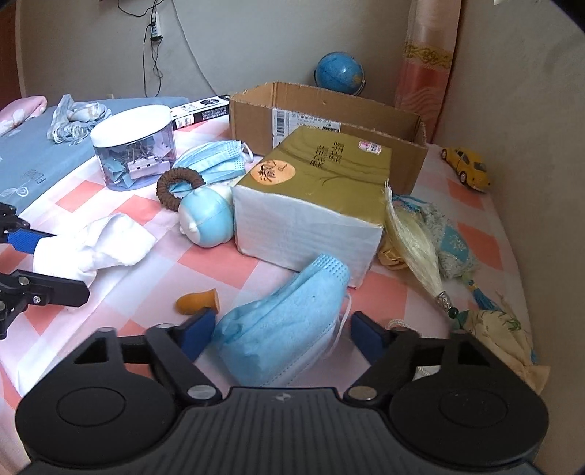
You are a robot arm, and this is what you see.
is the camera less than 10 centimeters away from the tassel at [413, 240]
no
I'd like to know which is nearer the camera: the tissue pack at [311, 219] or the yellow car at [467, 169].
the tissue pack
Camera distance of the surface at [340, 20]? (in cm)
Depth: 85.4 centimeters.
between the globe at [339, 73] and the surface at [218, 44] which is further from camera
The surface at [218, 44] lies farther out.
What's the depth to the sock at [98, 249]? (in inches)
5.5 inches from the camera.
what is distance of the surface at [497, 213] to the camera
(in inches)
The surface at [497, 213] sits about 11.3 inches away.
